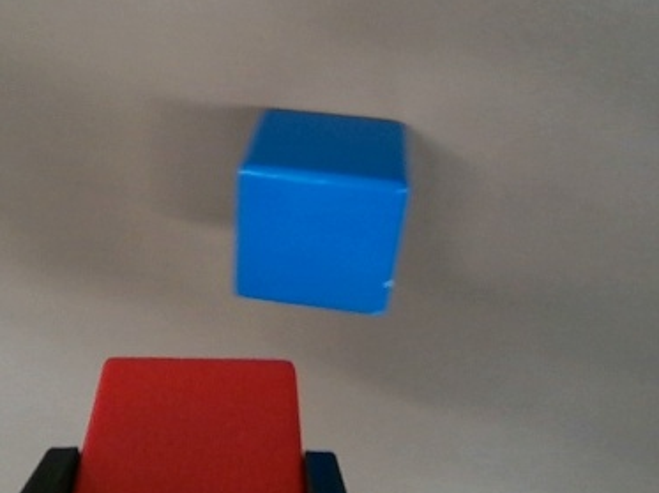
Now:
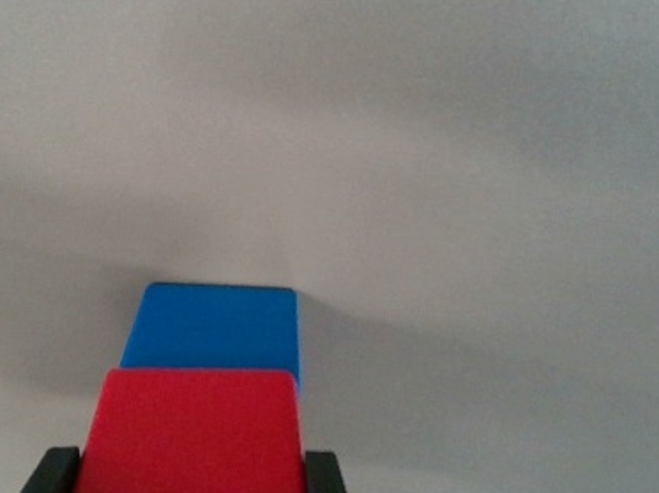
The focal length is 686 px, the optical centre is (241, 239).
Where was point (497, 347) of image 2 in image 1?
[598, 193]
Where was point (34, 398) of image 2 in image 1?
[149, 225]
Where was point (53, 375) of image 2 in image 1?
[168, 203]
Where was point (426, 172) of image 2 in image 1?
[547, 5]
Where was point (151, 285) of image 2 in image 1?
[263, 111]
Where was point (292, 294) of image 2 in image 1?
[401, 127]
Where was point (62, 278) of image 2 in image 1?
[185, 106]
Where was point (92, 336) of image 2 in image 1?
[208, 165]
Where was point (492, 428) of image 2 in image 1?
[583, 278]
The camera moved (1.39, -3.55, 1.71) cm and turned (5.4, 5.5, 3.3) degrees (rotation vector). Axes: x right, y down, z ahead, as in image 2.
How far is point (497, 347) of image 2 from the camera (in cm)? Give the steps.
Match in image 1: (598, 193)
Lens distortion: small
With the camera's turn undone = (598, 193) rotated by (-5.4, -5.5, -3.3) degrees = (516, 241)
Shift in y = 241 − 347 = -106 px
Pixels from centre = 241 − 239 = 2 px
Depth = (focal length × move down − pixels from centre × move ahead) / shift = (686 × (-3.55) − 2 × 1.71) / (-106) = (-2435.3 − 3.42) / (-106) = -2438.72 / (-106) = 23.0 cm
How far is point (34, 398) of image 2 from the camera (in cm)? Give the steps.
Match in image 1: (149, 225)
Lens distortion: small
With the camera's turn undone = (149, 225) rotated by (-5.4, -5.5, -3.3) degrees = (82, 297)
Shift in y = 297 − 398 = -101 px
Pixels from centre = 297 − 239 = 58 px
Depth = (focal length × move down − pixels from centre × move ahead) / shift = (686 × (-3.55) − 58 × 1.71) / (-101) = (-2435.3 − 99.18) / (-101) = -2534.48 / (-101) = 25.1 cm
